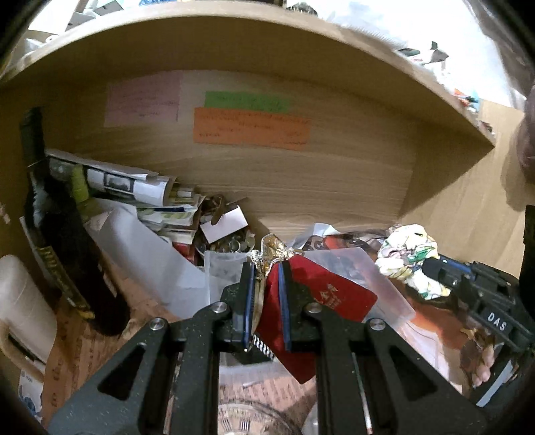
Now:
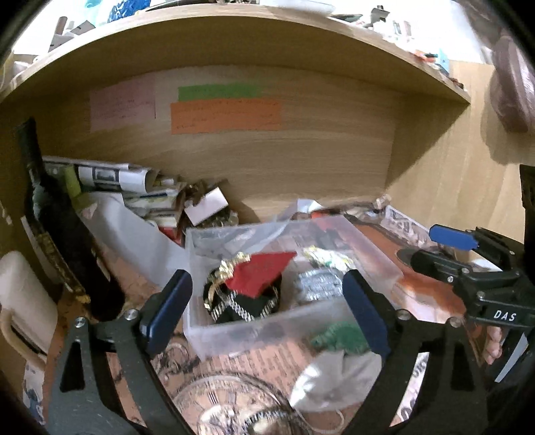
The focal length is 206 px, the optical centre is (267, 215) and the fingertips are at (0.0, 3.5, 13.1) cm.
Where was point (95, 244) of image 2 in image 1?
[102, 258]
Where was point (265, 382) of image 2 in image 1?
[279, 412]
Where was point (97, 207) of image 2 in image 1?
[107, 218]
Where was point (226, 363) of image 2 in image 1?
[240, 391]
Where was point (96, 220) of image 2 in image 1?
[104, 232]
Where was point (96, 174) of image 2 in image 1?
[107, 180]
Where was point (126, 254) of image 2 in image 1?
[135, 270]
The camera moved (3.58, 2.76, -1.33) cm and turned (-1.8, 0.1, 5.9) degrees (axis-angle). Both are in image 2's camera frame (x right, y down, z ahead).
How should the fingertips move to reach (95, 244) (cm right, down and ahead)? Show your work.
In image 1: (102, 258)
Lens distortion: too large to triangulate
Depth ≈ 19.6 cm
Right of the camera ≈ -22.5 cm
Down from the camera ≈ 3.7 cm
Offset = (right, down, depth) - fingertips = (-22.5, 3.7, 19.6) - (0.0, 3.5, 13.1) = (-22.5, 0.2, 6.5) cm
Would closing now pinch that exact spot? no
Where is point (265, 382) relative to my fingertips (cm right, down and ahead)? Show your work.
In image 1: (279, 412)
Lens distortion: too large to triangulate
Depth ≈ 16.5 cm
Right of the camera ≈ -0.1 cm
Down from the camera ≈ 17.8 cm
Offset = (right, down, depth) - fingertips = (-0.1, 17.8, 16.5) - (0.0, 3.5, 13.1) = (-0.1, 14.3, 3.4) cm
Would closing now pinch that exact spot? no
